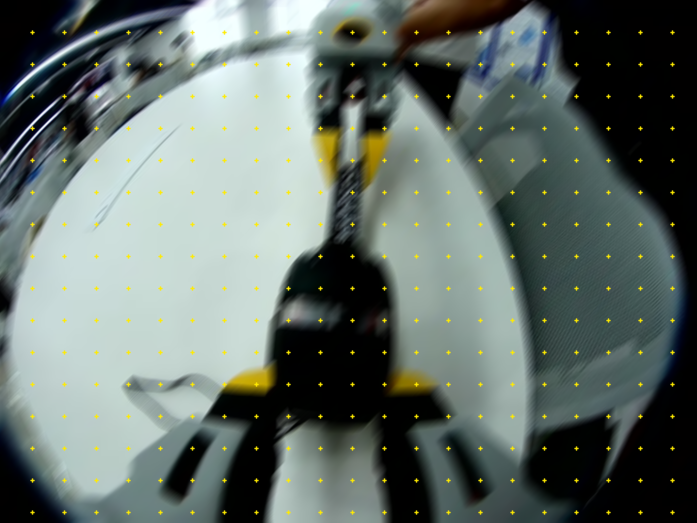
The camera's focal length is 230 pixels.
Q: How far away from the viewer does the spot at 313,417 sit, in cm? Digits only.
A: 8.6
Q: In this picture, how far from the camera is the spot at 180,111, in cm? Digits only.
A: 44.3
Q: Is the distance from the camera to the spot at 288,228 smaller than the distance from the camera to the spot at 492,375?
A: no
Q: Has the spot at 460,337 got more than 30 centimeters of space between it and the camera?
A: no
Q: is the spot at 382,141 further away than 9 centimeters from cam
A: yes
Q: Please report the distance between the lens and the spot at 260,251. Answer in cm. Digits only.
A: 19.4
